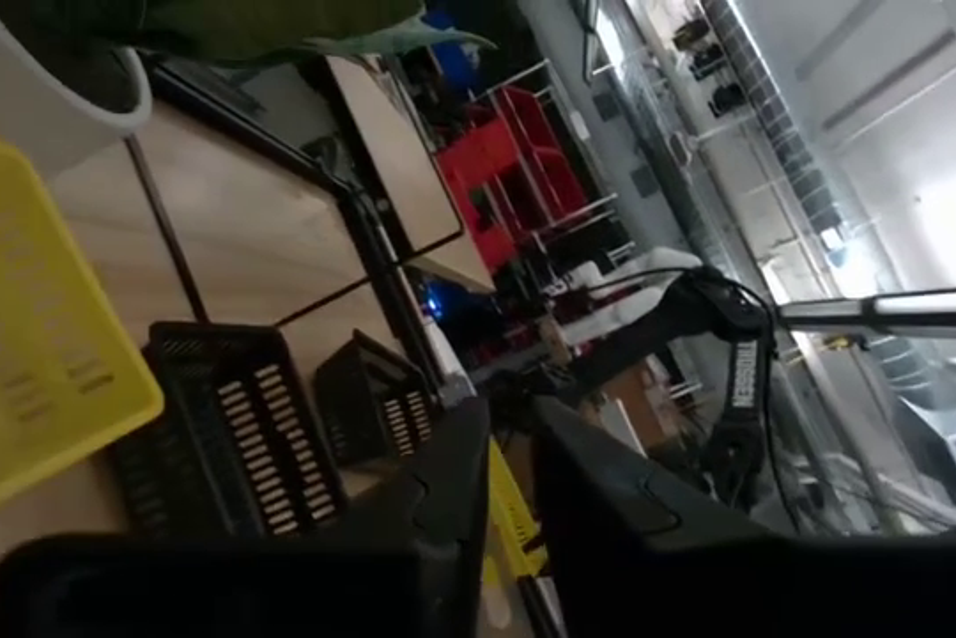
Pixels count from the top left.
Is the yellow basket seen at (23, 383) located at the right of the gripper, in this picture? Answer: No.
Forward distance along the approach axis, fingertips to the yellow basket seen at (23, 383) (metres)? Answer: 0.096 metres forward.
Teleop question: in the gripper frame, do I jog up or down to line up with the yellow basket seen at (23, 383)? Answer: Down.
